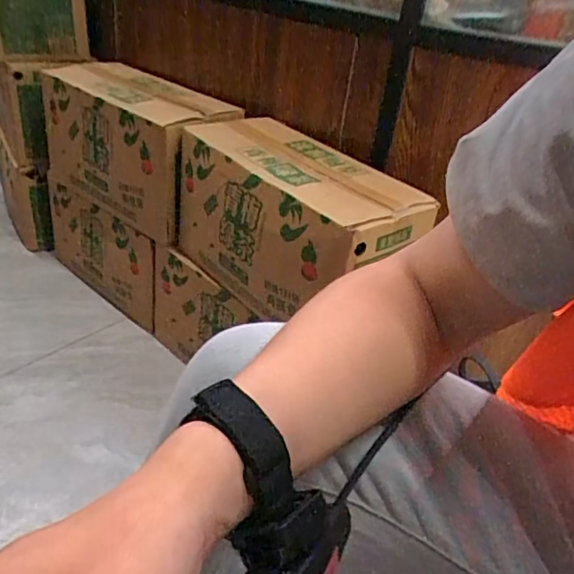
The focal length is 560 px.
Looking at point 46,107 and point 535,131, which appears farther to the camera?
point 46,107

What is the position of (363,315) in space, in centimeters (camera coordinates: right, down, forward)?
(4.5, 1.7, 33.0)

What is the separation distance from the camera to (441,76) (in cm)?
77.5

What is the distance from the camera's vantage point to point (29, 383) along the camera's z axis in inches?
38.99

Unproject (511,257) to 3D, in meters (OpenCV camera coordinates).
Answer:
(0.122, -0.016, 0.303)

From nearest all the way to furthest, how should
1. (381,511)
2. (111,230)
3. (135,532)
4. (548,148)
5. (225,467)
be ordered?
(135,532) < (225,467) < (548,148) < (381,511) < (111,230)

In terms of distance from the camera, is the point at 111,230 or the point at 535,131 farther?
the point at 111,230

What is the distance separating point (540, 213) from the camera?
281mm

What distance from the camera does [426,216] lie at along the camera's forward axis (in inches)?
29.18

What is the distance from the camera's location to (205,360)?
396 millimetres

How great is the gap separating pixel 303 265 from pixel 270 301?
0.323 ft

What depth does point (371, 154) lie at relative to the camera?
86.0 centimetres

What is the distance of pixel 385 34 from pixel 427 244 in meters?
0.52

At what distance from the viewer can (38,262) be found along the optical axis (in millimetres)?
1326

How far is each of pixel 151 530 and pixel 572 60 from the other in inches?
11.05

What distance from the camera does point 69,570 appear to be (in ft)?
0.59

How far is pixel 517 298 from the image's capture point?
31.8 centimetres

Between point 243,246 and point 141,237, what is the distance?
0.31m

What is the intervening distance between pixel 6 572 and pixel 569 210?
0.911 ft

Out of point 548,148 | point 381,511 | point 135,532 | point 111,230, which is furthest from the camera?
point 111,230

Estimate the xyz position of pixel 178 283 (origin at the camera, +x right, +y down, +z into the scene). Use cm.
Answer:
(-19.2, -0.7, 99.2)

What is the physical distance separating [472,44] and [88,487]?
0.84 metres

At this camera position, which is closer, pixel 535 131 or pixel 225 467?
pixel 225 467
